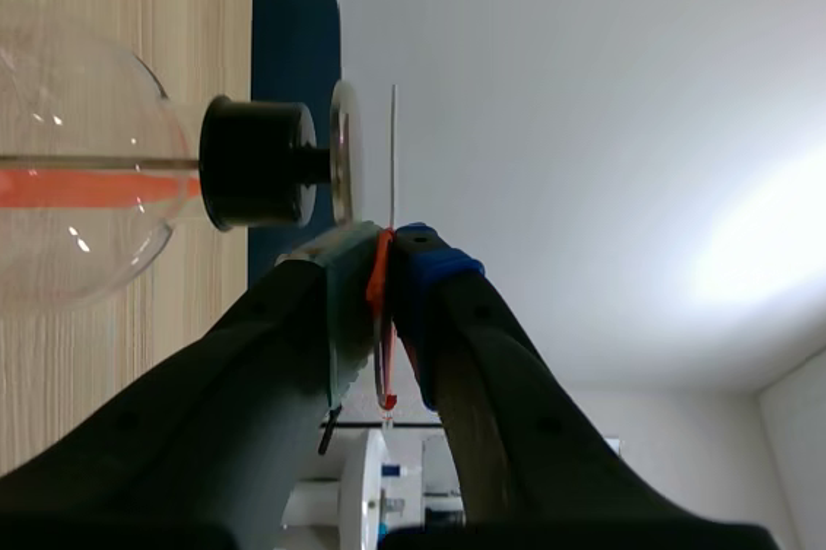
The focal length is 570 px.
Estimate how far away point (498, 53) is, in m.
1.159
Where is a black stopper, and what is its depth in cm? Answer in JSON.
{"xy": [261, 164], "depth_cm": 15.1}
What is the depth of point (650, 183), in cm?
145.4
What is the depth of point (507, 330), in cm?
8.7
